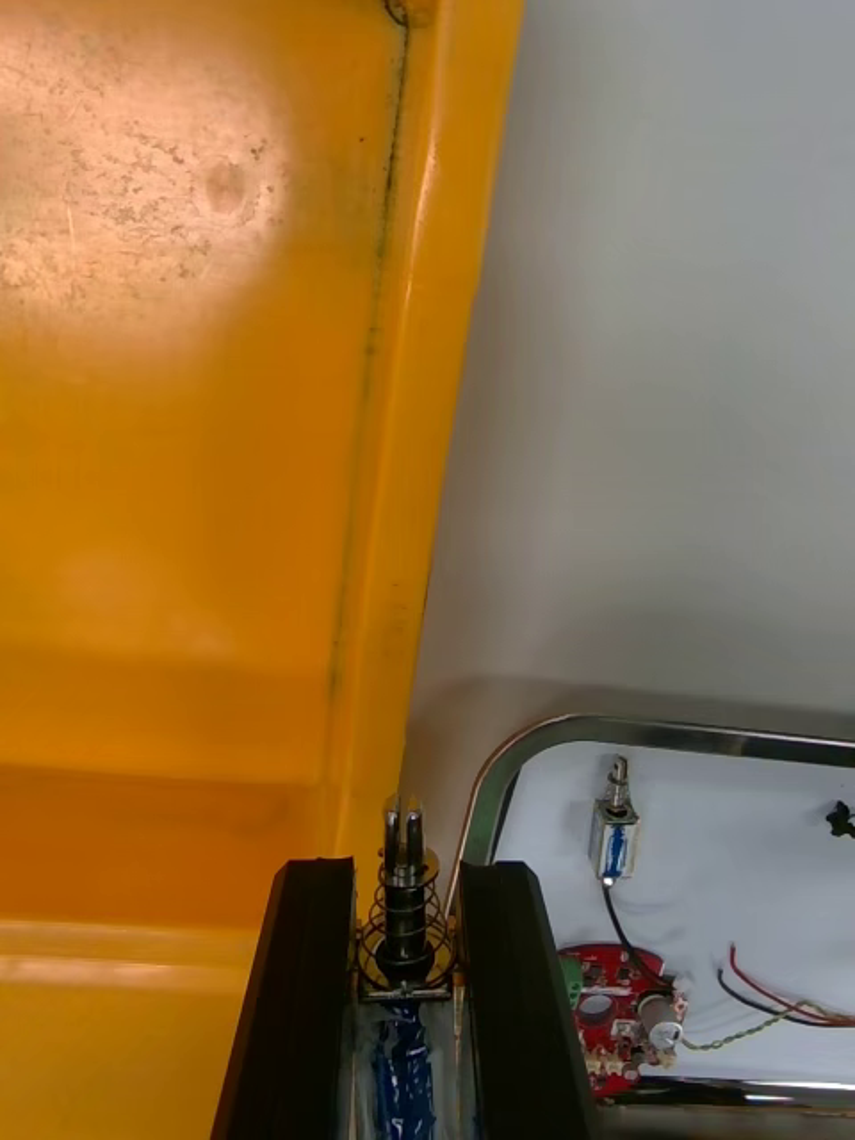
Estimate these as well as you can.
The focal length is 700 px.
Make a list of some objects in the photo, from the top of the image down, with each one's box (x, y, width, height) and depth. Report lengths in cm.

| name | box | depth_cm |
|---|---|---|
| yellow plastic bin | [0, 0, 520, 1140] | 21.0 |
| small silver solenoid | [590, 757, 49, 128] | 28.1 |
| red circuit board | [559, 944, 105, 153] | 33.5 |

